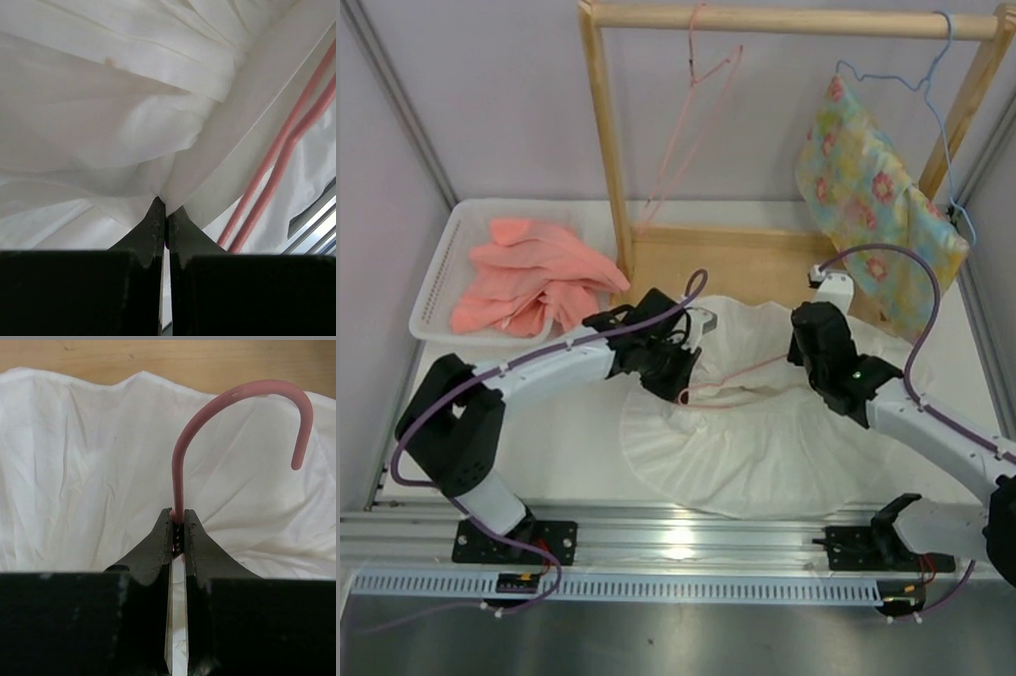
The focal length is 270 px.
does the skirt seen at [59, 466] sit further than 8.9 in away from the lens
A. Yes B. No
A
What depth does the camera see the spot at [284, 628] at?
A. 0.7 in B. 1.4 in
B
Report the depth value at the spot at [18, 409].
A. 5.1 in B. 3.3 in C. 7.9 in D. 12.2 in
D
